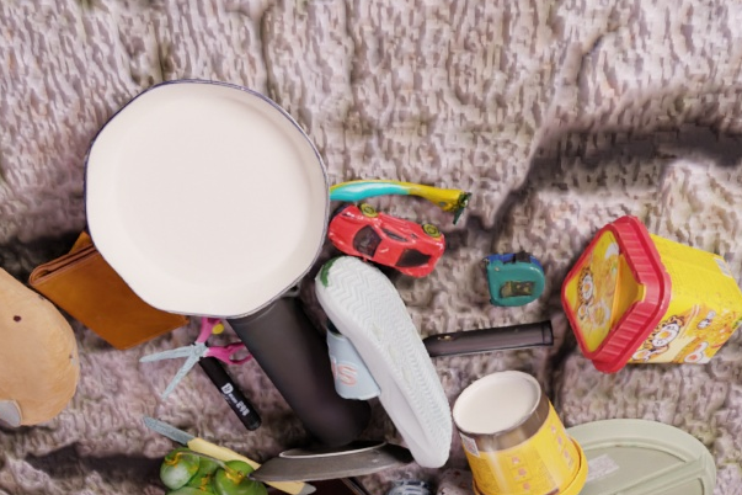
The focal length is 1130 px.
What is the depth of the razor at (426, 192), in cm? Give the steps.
Edge pixels: (334, 184), (465, 209)
True span across the line of sight ≈ 11.6 cm
Span in the image = sqrt((465 - 334)^2 + (209 - 184)^2) = 133 px
Distance = focal length * true span / span in the image = 1130 * 11.6 / 133 = 98.6 cm
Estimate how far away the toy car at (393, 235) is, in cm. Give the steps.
Edge pixels: (330, 221), (440, 257)
True span across the line of sight ≈ 10.5 cm
Span in the image = sqrt((440 - 330)^2 + (257 - 221)^2) = 116 px
Distance = focal length * true span / span in the image = 1130 * 10.5 / 116 = 102.3 cm
